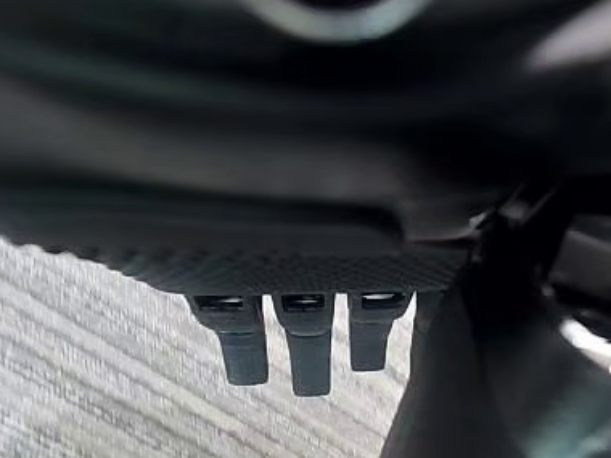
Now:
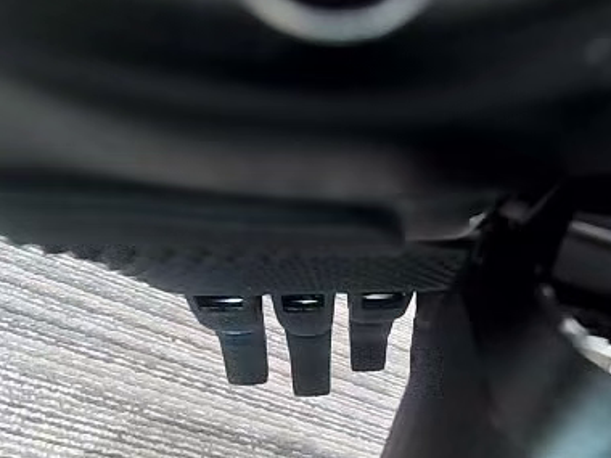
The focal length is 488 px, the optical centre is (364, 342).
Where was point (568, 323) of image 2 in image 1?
on the gripper
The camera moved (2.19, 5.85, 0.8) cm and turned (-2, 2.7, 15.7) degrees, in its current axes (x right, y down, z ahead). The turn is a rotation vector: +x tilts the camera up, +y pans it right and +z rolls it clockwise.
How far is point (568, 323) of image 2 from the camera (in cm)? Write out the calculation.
Match in image 1: it moves with the camera, so can't triangulate
Depth ≈ 5.4 cm
